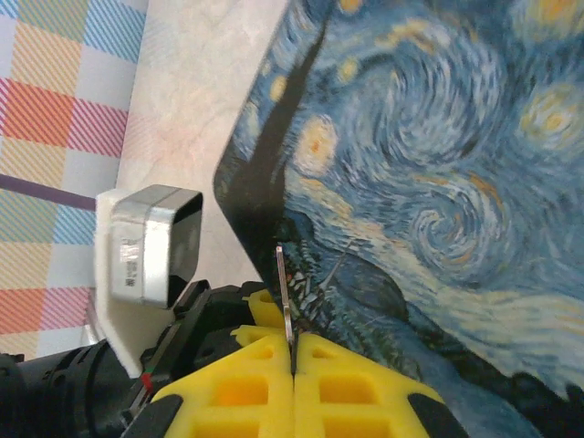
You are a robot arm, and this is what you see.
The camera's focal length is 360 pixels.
**Checking: how far is pixel 260,350 from my camera right now? A rough figure will do.**
~0.08 m

**Along the viewing direction, how far away is pixel 426,309? A rough figure will do.**
~0.10 m

**distance from camera to pixel 109,380? A rough figure will do.**
~0.16 m

**Could you estimate how far pixel 242,271 is from the camera? A rough figure will do.**
~0.30 m

**Pixel 552,226 and pixel 242,271: distance? A rough figure will do.**
~0.25 m

**what's the real distance pixel 426,309 to pixel 140,215
A rough figure will do.**
~0.10 m

**Estimate how far from the lens pixel 552,226 is. A rough figure will do.**
~0.08 m

